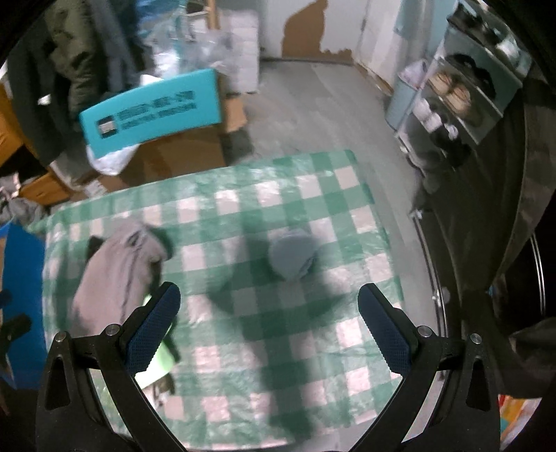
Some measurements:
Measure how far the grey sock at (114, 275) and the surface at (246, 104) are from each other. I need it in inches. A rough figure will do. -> Around 40 in.
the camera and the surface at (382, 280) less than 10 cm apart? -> No.
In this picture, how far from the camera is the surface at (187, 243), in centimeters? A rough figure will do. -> Around 28 cm.
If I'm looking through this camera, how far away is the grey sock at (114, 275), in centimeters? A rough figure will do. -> Around 20 cm.
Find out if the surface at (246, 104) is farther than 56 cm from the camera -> Yes.
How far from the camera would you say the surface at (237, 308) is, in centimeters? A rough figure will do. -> Around 25 cm.
